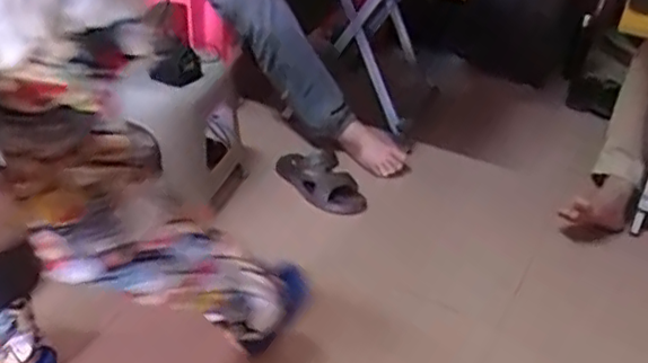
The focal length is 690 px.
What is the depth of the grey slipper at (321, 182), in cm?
157.4
